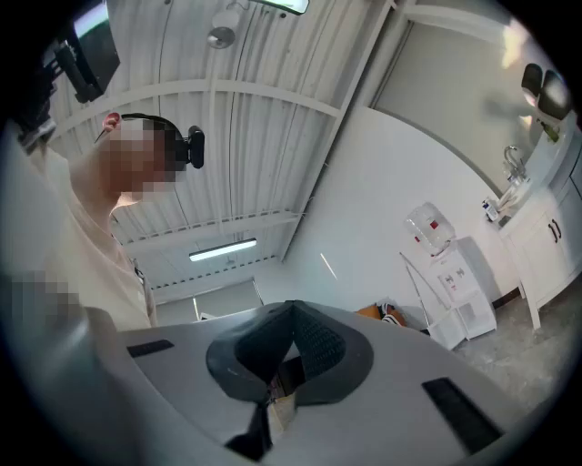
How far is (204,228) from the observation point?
2.06 metres

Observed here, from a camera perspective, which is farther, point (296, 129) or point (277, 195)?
point (277, 195)

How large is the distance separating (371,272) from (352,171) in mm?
1393

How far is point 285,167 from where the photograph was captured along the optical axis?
1964 millimetres

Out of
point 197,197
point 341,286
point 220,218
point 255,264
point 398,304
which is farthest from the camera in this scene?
point 255,264

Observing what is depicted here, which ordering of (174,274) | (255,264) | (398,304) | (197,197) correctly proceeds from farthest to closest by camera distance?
1. (255,264)
2. (174,274)
3. (197,197)
4. (398,304)

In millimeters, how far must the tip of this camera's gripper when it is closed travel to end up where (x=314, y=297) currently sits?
3437

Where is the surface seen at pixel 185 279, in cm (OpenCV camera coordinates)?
(-290.5, 120.0, 303.1)

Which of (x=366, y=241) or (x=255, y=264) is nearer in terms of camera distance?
(x=366, y=241)

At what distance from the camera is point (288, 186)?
2.30m

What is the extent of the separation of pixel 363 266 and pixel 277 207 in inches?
71.02

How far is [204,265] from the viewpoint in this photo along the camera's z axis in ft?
9.69

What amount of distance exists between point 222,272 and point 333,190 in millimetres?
3499

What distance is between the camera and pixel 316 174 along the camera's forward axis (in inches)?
82.34

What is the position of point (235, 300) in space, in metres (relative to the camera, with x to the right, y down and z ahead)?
(-1.554, 1.776, 3.355)

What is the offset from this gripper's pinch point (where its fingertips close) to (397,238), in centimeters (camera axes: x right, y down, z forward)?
(117.0, -2.1, 121.3)

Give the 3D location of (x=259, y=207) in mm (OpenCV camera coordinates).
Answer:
(-607, -486, 2396)

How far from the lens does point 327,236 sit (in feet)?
7.80

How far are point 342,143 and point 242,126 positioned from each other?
1.33 metres

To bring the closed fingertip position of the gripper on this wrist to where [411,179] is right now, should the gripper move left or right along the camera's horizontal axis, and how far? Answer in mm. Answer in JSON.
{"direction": "right", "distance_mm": 1178}

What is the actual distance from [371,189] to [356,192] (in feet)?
0.71

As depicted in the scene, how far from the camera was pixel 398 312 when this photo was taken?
4.294ft

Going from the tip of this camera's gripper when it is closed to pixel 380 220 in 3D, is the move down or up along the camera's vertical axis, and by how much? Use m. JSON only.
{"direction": "up", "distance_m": 0.224}

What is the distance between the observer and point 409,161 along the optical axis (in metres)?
1.03

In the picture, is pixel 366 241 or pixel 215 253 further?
pixel 215 253

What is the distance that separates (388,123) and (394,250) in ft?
4.70

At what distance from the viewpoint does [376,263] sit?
1.61 meters
